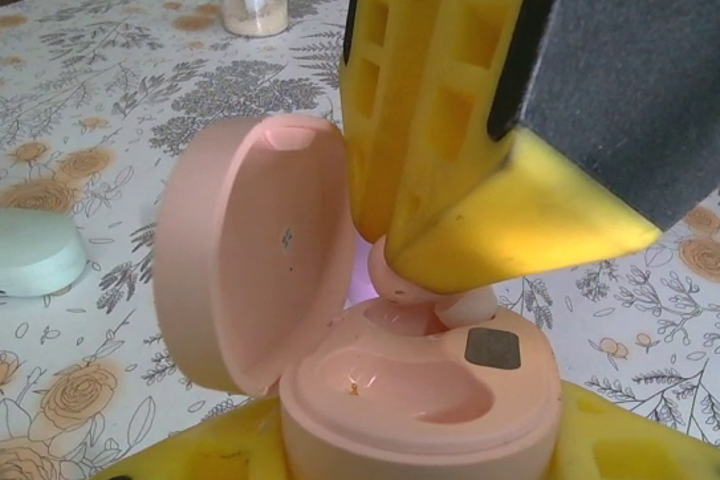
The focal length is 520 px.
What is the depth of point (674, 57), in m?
0.061
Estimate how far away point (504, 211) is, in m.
0.067
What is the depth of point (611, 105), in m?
0.061
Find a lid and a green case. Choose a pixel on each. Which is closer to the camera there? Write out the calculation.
Lid: at (234, 259), depth: about 6.4 cm
Green case: at (28, 255), depth: about 23.3 cm
Compare the depths: 6.4 < 23.3
Closer to the camera: lid
